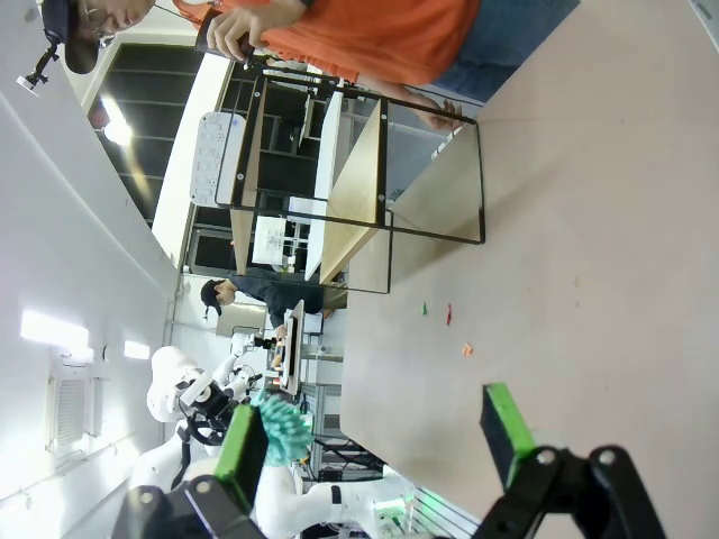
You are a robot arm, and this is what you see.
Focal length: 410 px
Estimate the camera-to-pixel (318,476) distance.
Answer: 2.27 m
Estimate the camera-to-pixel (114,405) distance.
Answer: 3.41 m
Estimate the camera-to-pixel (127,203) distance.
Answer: 3.43 m
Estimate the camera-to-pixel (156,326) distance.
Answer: 4.76 m
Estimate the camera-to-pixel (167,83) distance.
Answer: 5.22 m
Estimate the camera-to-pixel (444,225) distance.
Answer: 0.68 m
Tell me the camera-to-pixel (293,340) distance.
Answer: 2.43 m
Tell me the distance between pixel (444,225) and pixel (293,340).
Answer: 1.89 m
